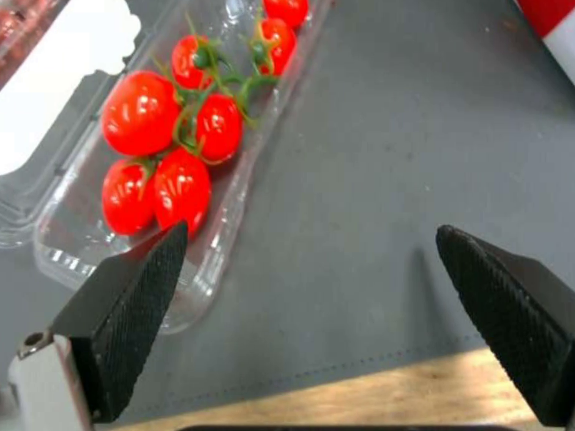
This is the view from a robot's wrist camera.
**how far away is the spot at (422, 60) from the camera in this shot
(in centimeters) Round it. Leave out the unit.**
18

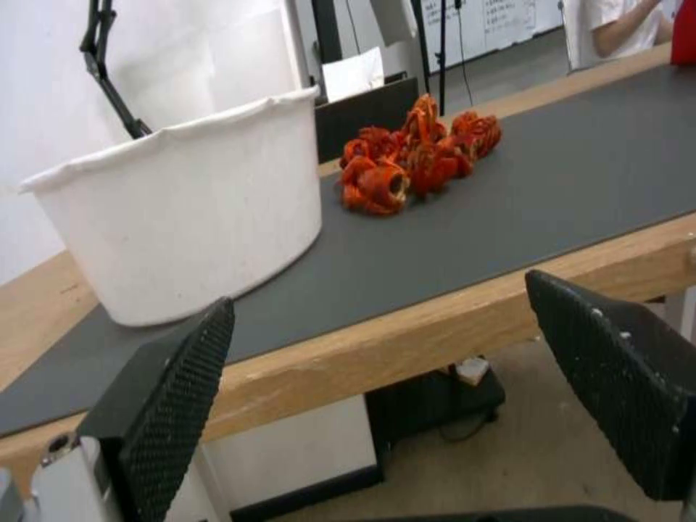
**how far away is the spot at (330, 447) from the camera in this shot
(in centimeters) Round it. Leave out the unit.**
108

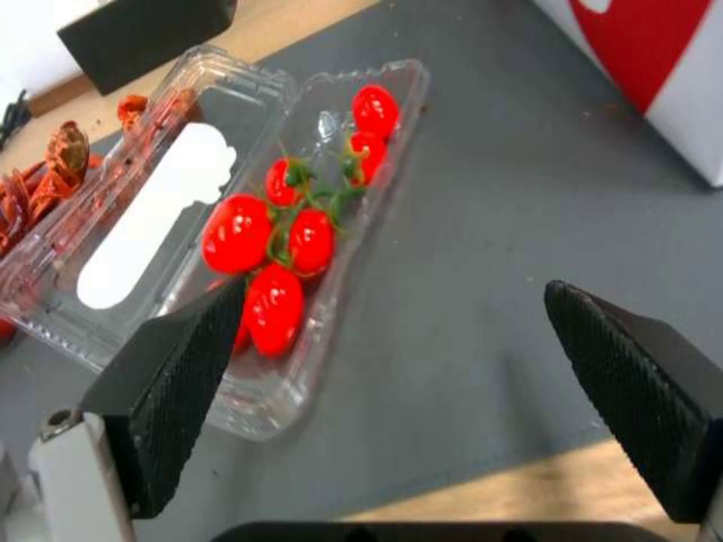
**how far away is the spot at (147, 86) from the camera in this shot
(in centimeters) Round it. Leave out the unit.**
52

